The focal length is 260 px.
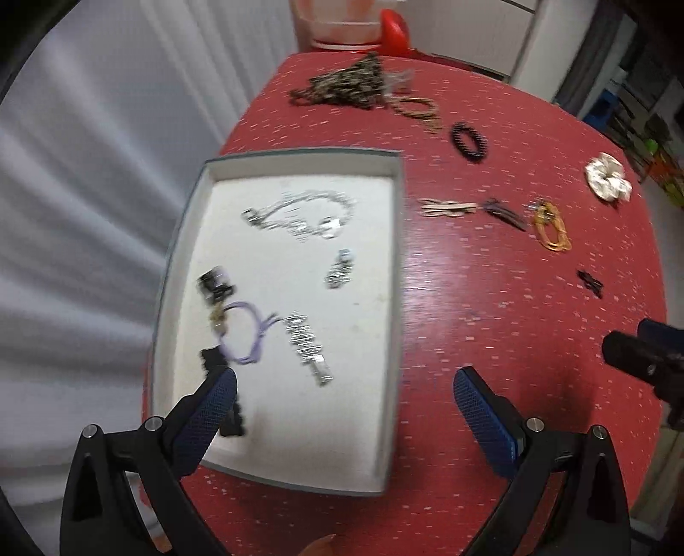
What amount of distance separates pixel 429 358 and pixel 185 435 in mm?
186

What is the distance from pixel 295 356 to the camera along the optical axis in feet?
0.683

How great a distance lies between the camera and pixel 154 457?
0.050 metres

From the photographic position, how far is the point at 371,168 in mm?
239

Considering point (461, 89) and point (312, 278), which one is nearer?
point (312, 278)

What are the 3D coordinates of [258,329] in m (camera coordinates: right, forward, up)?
(-0.073, 0.215, -0.031)

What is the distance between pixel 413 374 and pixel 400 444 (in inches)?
2.39

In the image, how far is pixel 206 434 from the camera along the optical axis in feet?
0.253

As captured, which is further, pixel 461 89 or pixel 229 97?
pixel 229 97

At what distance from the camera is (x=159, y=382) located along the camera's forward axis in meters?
0.190

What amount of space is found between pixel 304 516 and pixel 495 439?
0.678 ft

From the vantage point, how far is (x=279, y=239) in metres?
0.234

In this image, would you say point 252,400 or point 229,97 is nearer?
point 252,400

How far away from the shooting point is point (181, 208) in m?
0.444

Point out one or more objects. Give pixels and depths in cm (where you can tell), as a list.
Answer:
- shallow white tray [396,300]
- small silver charm [340,270]: 22.4 cm
- silver hair clip [308,347]: 21.0 cm
- black scalloped clip [212,357]: 20.6 cm
- purple hair tie [244,338]
- silver chain bracelet [299,214]

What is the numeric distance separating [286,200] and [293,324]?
12.2 cm

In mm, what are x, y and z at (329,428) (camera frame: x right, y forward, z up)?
(-12, 193, -110)

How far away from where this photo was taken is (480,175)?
0.247 m
